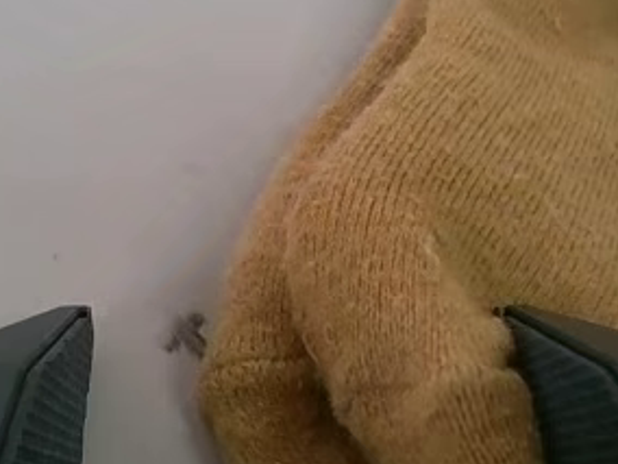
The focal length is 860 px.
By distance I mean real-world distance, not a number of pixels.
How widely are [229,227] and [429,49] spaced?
1.78 inches

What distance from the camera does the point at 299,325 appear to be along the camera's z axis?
4.16 inches

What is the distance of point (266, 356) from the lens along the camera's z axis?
4.05 inches

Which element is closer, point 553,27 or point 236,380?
point 236,380

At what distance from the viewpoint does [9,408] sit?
7.3 centimetres

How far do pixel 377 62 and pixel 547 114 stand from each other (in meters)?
0.03

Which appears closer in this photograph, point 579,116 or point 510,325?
point 510,325

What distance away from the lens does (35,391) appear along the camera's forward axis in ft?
0.26

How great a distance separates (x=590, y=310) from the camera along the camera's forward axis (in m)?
0.11

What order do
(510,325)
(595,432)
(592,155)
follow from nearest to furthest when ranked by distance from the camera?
(595,432) → (510,325) → (592,155)

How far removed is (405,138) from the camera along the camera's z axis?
0.12m

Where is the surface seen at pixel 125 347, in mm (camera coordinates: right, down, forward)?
(-22, 14, 102)

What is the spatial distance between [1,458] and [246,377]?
0.04 meters

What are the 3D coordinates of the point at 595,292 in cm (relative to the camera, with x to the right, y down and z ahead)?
(3.7, 0.8, 11.5)

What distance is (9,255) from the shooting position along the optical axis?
105mm

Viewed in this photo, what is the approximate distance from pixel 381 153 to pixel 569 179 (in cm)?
2.9

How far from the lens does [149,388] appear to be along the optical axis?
0.10 meters

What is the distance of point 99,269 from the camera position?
10.8 cm

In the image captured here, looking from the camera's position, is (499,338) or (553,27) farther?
(553,27)

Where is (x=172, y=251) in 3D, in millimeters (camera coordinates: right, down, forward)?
(-18, 3, 112)

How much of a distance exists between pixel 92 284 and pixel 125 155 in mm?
23

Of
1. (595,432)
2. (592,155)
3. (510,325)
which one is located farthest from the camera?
(592,155)
